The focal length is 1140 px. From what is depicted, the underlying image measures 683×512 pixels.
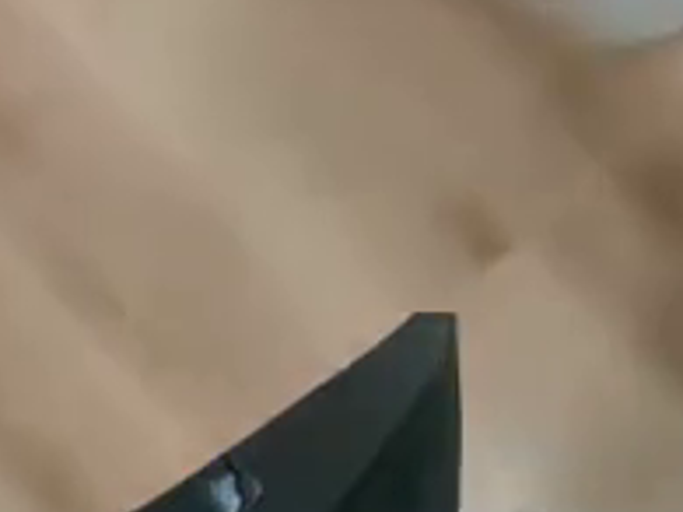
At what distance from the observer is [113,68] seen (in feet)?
1.05

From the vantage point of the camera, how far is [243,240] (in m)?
0.30

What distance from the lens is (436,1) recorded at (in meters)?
0.29

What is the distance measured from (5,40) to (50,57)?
0.01m

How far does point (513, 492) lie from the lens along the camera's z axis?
0.891 ft

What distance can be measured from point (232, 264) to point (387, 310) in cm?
4.2

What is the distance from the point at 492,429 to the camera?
0.902ft

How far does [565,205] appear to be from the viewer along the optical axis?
0.901 feet

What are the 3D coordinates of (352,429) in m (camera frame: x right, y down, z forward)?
(0.001, 0.012, 0.081)

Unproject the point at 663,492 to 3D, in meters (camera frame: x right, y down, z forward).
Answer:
(0.074, 0.055, 0.259)

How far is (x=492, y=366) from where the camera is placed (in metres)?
0.28

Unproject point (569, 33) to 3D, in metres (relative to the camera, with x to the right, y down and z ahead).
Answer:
(0.056, -0.055, 0.279)

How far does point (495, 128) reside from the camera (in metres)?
0.28

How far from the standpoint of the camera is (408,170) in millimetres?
289
